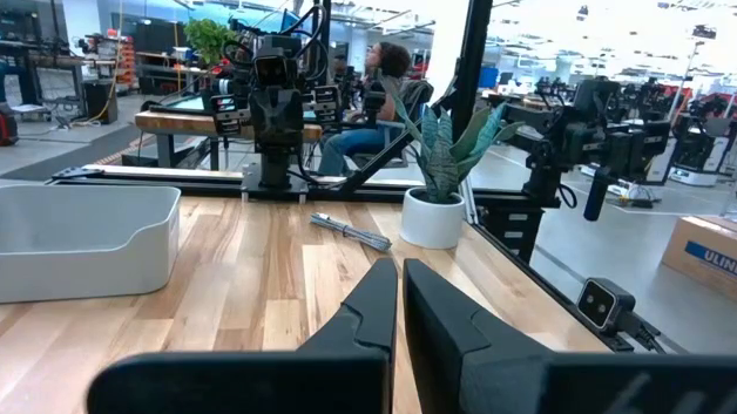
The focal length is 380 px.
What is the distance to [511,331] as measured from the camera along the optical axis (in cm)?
6.5

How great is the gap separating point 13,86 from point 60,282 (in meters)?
5.738

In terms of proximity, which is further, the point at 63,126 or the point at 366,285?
the point at 63,126

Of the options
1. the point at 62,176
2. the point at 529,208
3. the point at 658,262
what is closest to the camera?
the point at 62,176

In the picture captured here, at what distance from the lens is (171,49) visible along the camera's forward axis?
479.5 centimetres

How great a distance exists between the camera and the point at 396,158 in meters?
0.839

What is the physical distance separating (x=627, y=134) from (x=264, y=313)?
0.728 metres

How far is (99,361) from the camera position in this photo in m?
0.321

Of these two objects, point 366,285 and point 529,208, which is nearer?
point 366,285

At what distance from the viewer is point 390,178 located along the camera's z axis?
87.9 cm

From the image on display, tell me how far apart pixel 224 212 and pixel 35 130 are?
16.720 feet

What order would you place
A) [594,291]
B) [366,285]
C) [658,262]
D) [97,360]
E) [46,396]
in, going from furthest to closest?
[658,262]
[594,291]
[97,360]
[46,396]
[366,285]

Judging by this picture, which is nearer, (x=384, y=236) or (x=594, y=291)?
(x=594, y=291)

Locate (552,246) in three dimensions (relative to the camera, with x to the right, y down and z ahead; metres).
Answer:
(1.376, 0.300, 2.816)

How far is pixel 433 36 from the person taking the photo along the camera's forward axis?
466.4 centimetres

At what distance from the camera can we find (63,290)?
1.289ft

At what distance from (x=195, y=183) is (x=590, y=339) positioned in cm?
69.3

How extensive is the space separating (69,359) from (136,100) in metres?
5.549

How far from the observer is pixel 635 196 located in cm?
406.6

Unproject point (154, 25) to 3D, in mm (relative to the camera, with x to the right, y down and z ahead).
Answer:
(-2631, -2233, 4677)

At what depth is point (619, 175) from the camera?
0.715 metres

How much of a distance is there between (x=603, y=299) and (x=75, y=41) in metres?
5.916

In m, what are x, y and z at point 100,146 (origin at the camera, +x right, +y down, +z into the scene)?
(-2.822, -0.641, 4.001)
